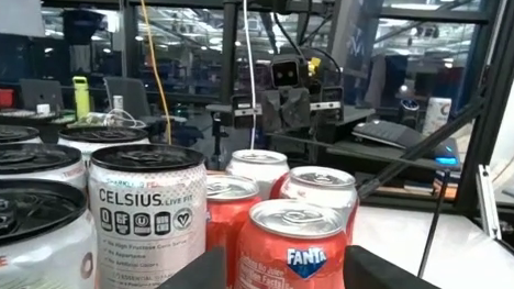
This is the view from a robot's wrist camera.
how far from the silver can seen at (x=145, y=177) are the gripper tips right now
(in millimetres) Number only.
76
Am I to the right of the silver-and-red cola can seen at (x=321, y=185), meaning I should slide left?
Nope.
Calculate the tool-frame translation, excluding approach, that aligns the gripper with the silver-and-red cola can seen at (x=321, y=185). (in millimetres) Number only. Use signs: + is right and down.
(43, 28)
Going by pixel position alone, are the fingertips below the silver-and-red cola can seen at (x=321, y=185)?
Yep.
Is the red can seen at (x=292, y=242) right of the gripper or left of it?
right
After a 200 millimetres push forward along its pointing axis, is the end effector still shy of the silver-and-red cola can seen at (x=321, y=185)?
Nope.
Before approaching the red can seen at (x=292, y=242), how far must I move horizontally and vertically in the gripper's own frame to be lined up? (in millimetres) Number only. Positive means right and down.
(11, 27)
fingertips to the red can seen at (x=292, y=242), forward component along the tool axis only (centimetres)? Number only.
6.6
